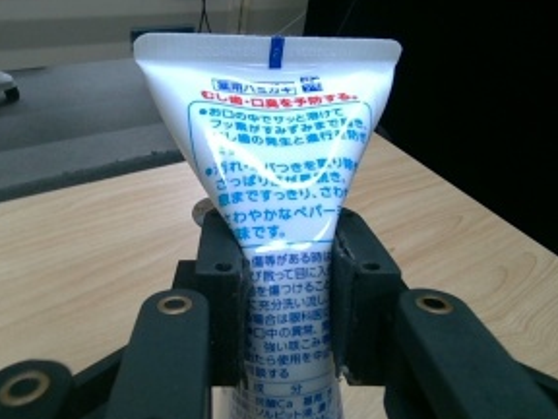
- The white toothpaste tube seen at (279, 158) is how far from the camera? Measure in cm.
- 9.4cm
- Between the point at (4, 268) and the point at (341, 297), which is further from where the shot was taken?
- the point at (4, 268)
- between the point at (86, 10) and the point at (117, 113) which is further from camera
- the point at (117, 113)
- Say the depth of the point at (148, 204). Measure in cm.
- 35.2cm
